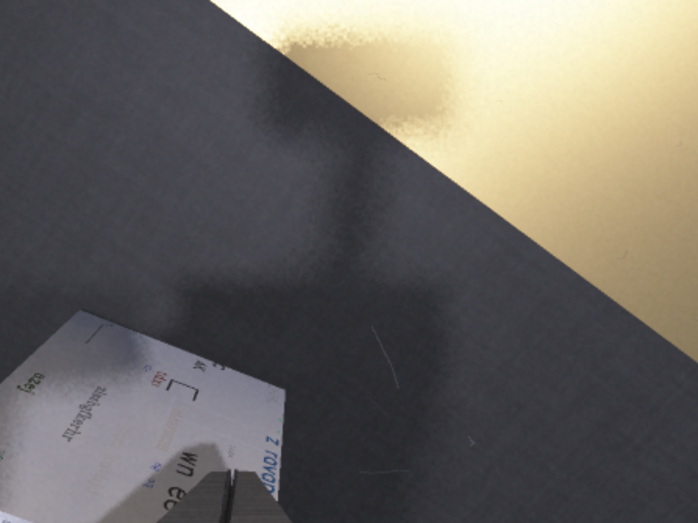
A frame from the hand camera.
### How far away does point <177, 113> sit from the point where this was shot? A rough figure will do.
0.17 m.

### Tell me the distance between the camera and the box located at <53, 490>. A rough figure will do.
0.11 m.

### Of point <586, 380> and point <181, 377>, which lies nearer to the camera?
Point <181, 377>.

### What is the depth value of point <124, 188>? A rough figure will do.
0.18 m.

